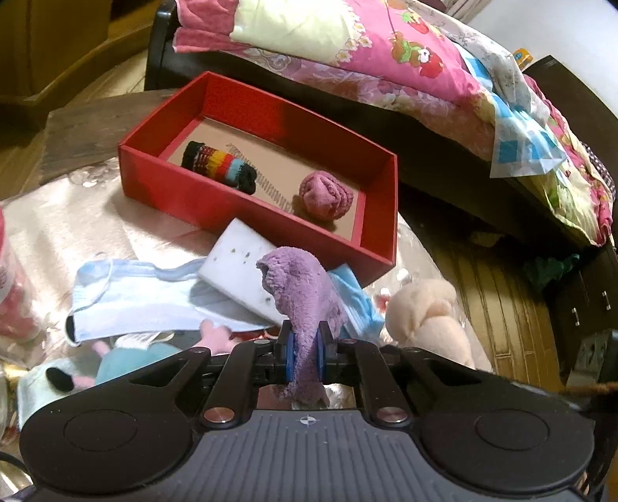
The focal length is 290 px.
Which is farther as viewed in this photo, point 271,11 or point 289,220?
point 271,11

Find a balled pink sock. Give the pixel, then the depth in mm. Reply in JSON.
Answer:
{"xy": [326, 195], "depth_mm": 308}

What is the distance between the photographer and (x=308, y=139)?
1.225ft

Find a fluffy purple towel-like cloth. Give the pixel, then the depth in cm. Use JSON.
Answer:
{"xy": [298, 286], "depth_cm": 14.0}

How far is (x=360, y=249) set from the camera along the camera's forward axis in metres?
0.259

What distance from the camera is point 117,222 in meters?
0.243

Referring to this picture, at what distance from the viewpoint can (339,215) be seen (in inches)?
12.91

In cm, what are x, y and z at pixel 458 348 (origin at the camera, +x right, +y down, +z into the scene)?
(10.6, 6.8, 17.9)

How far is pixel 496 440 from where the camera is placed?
43 millimetres

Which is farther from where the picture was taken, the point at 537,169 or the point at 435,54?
the point at 537,169

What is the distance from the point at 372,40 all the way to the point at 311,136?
197mm

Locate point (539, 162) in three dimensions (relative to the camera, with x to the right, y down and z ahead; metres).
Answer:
(0.555, -0.219, 0.520)

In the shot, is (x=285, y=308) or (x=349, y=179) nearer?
(x=285, y=308)

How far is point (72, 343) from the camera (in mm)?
144

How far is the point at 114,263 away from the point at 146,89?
14.65 inches

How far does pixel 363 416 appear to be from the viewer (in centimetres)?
5.9

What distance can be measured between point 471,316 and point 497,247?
1.579 ft

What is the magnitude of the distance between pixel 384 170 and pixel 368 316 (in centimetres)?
20.7

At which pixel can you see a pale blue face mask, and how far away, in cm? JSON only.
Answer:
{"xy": [140, 298], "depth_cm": 21.6}

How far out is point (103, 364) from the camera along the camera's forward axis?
0.418 ft
